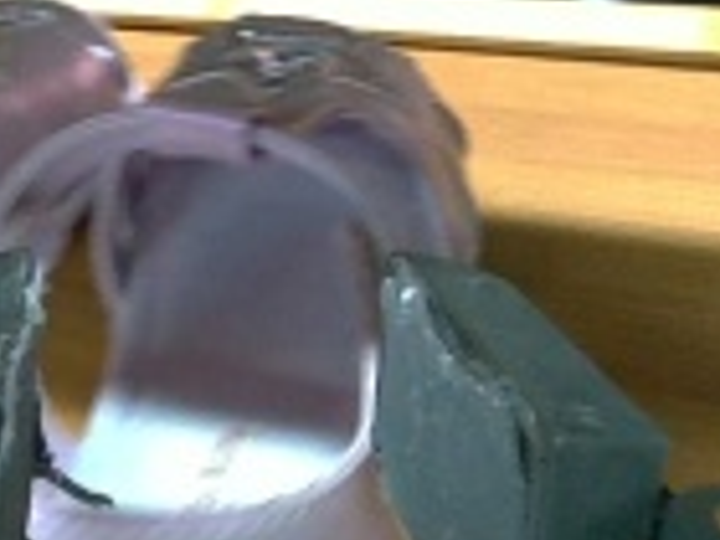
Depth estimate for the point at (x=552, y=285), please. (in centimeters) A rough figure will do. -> 23
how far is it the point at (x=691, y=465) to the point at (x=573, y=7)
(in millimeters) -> 142
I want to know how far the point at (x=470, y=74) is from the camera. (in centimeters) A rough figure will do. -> 28
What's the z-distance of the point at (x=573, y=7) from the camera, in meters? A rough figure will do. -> 0.30
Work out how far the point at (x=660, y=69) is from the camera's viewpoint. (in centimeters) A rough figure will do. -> 28
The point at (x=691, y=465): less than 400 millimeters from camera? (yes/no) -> yes
